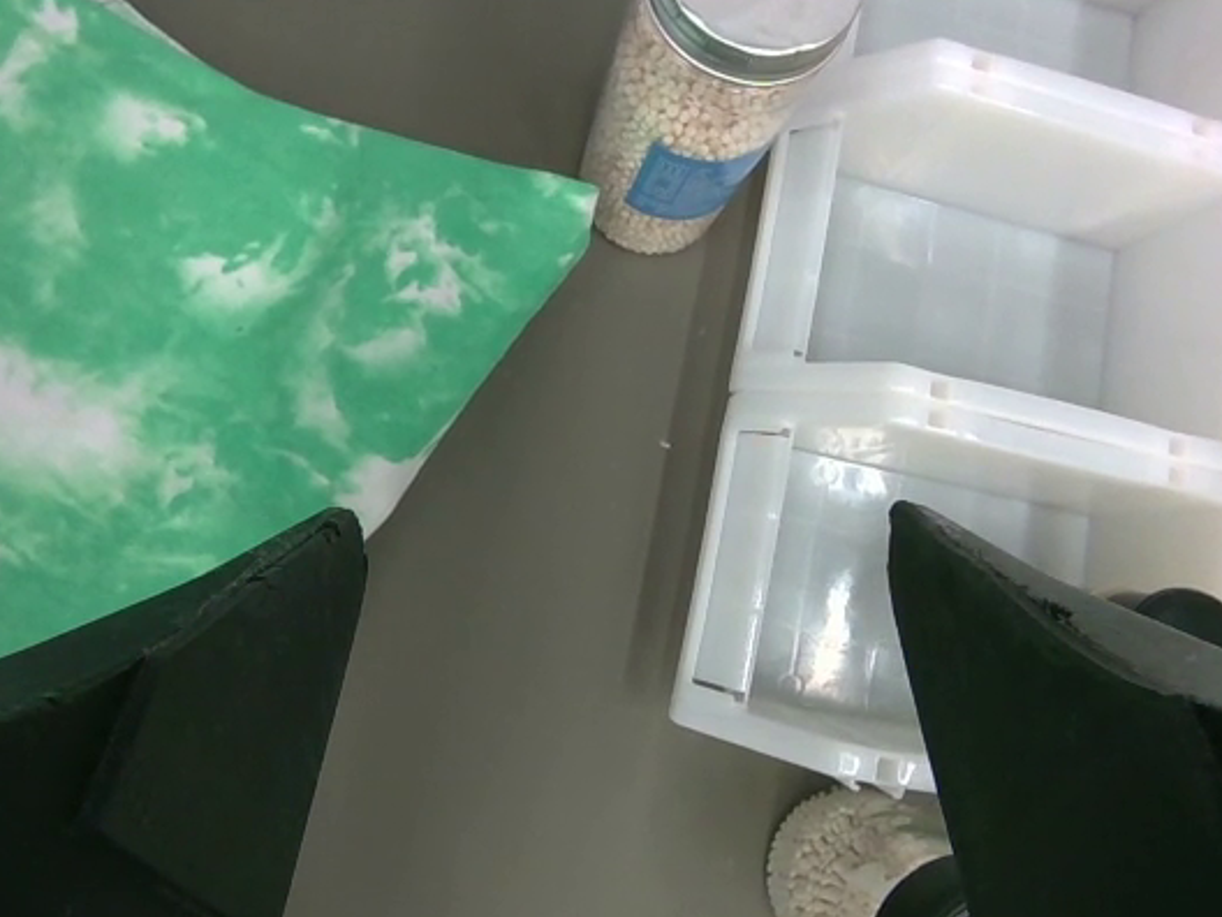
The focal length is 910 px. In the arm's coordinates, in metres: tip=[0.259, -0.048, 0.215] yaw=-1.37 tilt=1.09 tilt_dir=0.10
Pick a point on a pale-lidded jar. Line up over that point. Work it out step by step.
Pale-lidded jar: pixel (716, 59)
Spot straight below the gripper: (526, 570)
Offset right in the image ~ 0.033 m
Offset up in the image ~ 0.123 m
Image right, in the arm's axes = (cos(yaw), sin(yaw)) = (cos(-1.37), sin(-1.37)) = (0.199, -0.980)
Image up, in the arm's axes = (-sin(yaw), cos(yaw)) = (0.980, 0.199)
Move = offset right * image right + offset up * image up = 0.033 * (0.199, -0.980) + 0.123 * (0.980, 0.199) = (0.127, -0.008) m
Target = tip + move = (0.259, -0.048) + (0.127, -0.008) = (0.386, -0.056) m
Length of the move = sqrt(0.127**2 + (-0.008)**2) = 0.127 m
Already lined up (within 0.02 m)? 0.127 >= 0.02, so no
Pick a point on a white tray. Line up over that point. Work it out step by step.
White tray: pixel (790, 619)
Spot straight below the gripper: (526, 570)
Offset right in the image ~ 0.102 m
Offset up in the image ~ -0.019 m
Image right, in the arm's axes = (cos(yaw), sin(yaw)) = (cos(-1.37), sin(-1.37)) = (0.199, -0.980)
Image up, in the arm's axes = (-sin(yaw), cos(yaw)) = (0.980, 0.199)
Move = offset right * image right + offset up * image up = 0.102 * (0.199, -0.980) + (-0.019) * (0.980, 0.199) = (0.002, -0.104) m
Target = tip + move = (0.259, -0.048) + (0.002, -0.104) = (0.261, -0.152) m
Length of the move = sqrt(0.002**2 + (-0.104)**2) = 0.104 m
Already lined up (within 0.02 m)? 0.104 >= 0.02, so no
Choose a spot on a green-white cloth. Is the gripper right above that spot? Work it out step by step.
Green-white cloth: pixel (119, 364)
Spot straight below the gripper: (526, 570)
Offset right in the image ~ -0.142 m
Offset up in the image ~ 0.066 m
Image right, in the arm's axes = (cos(yaw), sin(yaw)) = (cos(-1.37), sin(-1.37)) = (0.199, -0.980)
Image up, in the arm's axes = (-sin(yaw), cos(yaw)) = (0.980, 0.199)
Move = offset right * image right + offset up * image up = -0.142 * (0.199, -0.980) + 0.066 * (0.980, 0.199) = (0.036, 0.152) m
Target = tip + move = (0.259, -0.048) + (0.036, 0.152) = (0.295, 0.104) m
Length of the move = sqrt(0.036**2 + 0.152**2) = 0.156 m
Lined up (within 0.02 m)? 0.156 >= 0.02, so no
